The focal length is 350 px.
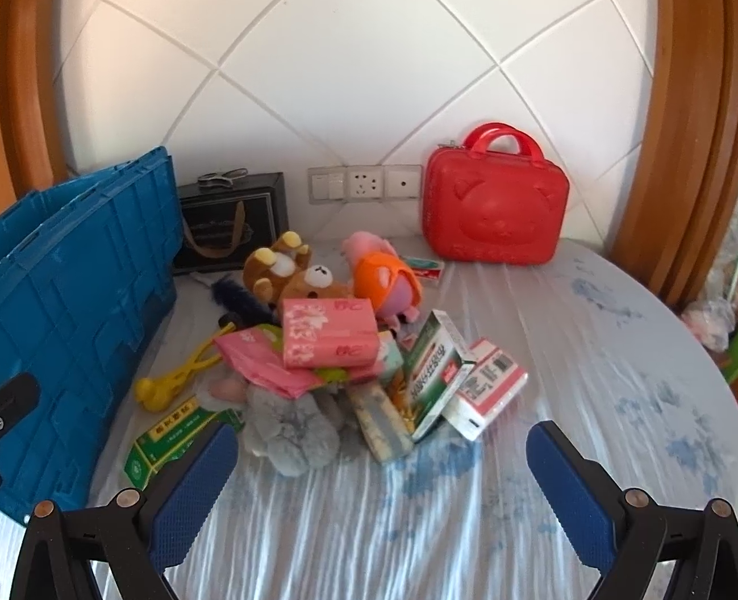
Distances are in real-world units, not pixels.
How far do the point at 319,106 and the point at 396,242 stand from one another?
0.363m

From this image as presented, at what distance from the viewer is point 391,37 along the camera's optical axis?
0.569 m

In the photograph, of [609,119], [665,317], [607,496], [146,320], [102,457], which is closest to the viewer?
[607,496]

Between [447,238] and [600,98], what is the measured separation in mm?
577

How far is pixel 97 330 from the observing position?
0.349 meters

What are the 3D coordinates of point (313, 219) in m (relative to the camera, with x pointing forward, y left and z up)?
(0.805, 0.130, 0.190)

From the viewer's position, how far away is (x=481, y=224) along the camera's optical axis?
65.8 cm

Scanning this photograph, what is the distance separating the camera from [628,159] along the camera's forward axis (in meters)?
0.729

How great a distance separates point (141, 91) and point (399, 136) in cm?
60.7

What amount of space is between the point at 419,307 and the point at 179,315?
452mm

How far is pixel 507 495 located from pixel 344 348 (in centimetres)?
26.2

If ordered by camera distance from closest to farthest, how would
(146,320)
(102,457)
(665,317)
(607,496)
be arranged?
(607,496), (102,457), (146,320), (665,317)

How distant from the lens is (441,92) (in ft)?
2.126

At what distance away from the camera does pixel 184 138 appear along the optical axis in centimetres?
64.9

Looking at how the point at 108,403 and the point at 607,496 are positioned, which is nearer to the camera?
the point at 607,496

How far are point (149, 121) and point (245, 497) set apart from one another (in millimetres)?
779

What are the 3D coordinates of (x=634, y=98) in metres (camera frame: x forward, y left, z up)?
(0.613, -0.698, 0.560)

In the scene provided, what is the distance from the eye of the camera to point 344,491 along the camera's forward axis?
348mm

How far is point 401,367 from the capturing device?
0.449 meters

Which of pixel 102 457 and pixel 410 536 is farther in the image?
pixel 102 457

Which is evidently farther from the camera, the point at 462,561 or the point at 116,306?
the point at 116,306

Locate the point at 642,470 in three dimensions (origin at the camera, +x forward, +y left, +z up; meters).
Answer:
(0.324, -0.372, -0.226)

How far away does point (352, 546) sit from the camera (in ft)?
0.965
